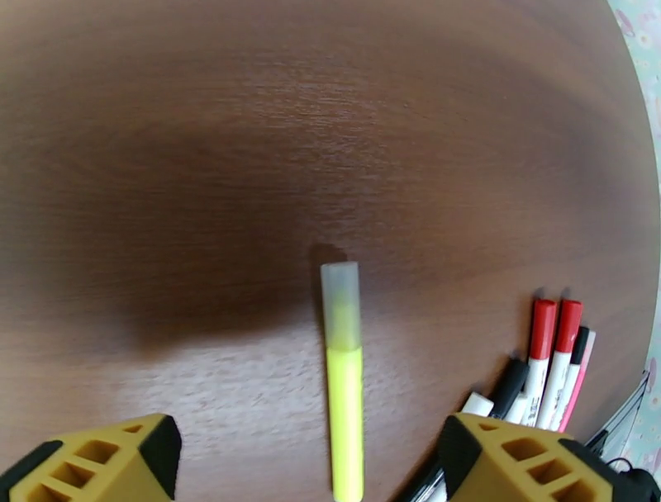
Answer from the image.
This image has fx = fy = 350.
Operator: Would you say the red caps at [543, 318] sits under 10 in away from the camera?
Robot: Yes
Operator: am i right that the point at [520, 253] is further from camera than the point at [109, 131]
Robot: Yes
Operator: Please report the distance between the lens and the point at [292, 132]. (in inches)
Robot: Roughly 5.4 in
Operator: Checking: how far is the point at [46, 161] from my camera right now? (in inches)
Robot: Roughly 4.2 in
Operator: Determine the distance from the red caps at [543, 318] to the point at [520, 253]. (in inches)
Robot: Roughly 1.8 in
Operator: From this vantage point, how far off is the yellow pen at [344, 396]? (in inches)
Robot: Roughly 5.7 in
